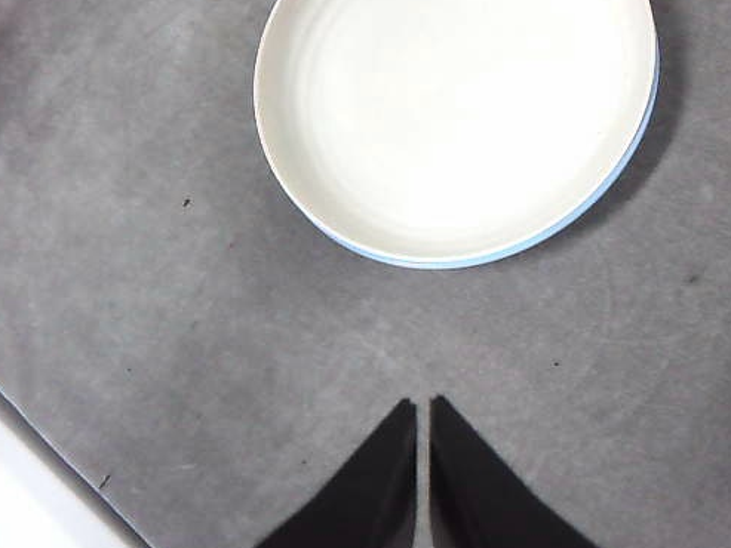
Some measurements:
Report the point-to-point distance between the blue plate @ x=586, y=203 and the white plate @ x=452, y=76. Use centimetres.
Approx. 11.0 centimeters
Identify the one closer to the camera: the white plate @ x=452, y=76 or the blue plate @ x=586, y=203.
The blue plate
Between the point at x=63, y=535 and the point at x=427, y=525, which is at greater depth?
The point at x=63, y=535
Tell me how far into the scene the point at x=654, y=236 sits, measured from the camera. Use centimetres.
Approx. 30.2 centimeters
depth of the point at x=43, y=172
Use centimetres.
Approx. 44.9 centimeters
Let me know whether the point at x=571, y=342 is farther from the camera than 20 centimeters.
Yes
